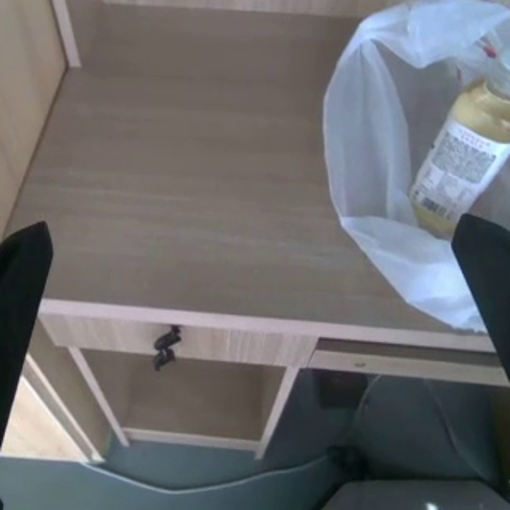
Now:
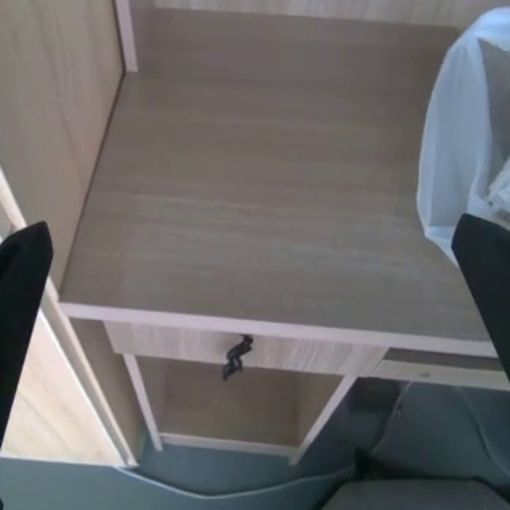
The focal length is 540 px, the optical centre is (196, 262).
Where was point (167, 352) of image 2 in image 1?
[105, 344]
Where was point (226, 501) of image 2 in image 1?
[191, 496]
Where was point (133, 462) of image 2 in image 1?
[98, 458]
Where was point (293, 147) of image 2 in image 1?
[229, 140]
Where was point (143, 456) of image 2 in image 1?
[109, 452]
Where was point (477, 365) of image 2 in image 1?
[405, 354]
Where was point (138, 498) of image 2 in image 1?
[103, 493]
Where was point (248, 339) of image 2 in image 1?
[175, 329]
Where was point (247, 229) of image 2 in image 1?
[177, 221]
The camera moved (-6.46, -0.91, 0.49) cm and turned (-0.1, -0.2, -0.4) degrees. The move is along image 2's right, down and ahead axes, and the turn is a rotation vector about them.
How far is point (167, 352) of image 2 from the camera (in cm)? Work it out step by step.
In image 1: (105, 344)
Lens distortion: small
Without the rotation = (105, 344) rotated by (0.1, 0.2, 0.4) degrees = (106, 342)
Disparity in x = 106 - 167 = -61 px
Pixels from centre = 106 - 196 = -90 px
Depth = (focal length · move right - pixels from centre · move ahead) / disparity = (540 · (-6.46) - (-90) · 0.49) / (-61) = (-3488.4 - (-44.1)) / (-61) = -3444.3 / (-61) = 56.5 cm
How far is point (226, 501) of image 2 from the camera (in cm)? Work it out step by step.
In image 1: (191, 496)
Lens distortion: small
Without the rotation = (191, 496) rotated by (0.1, 0.2, 0.4) degrees = (191, 495)
Disparity in x = 191 - 226 = -35 px
Pixels from centre = 191 - 196 = -5 px
Depth = (focal length · move right - pixels from centre · move ahead) / disparity = (540 · (-6.46) - (-5) · 0.49) / (-35) = (-3488.4 - (-2.45)) / (-35) = -3485.95 / (-35) = 99.6 cm
